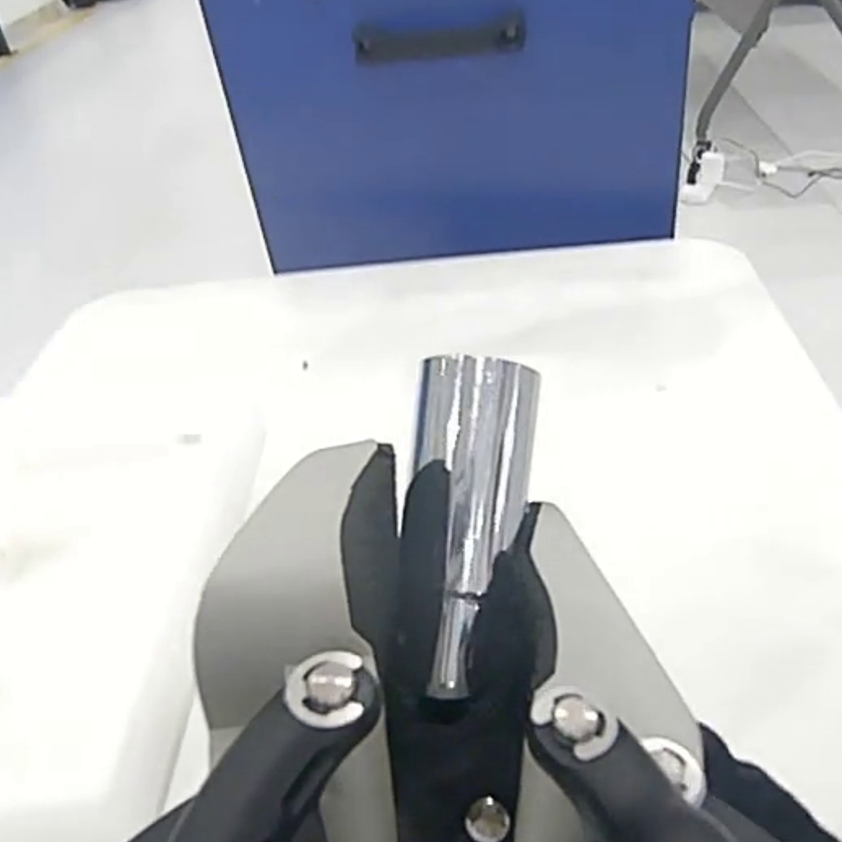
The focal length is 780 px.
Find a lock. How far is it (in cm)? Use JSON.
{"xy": [477, 464], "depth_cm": 12.2}
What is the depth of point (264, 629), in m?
0.10
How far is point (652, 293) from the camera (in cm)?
62.8
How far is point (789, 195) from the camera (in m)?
2.14
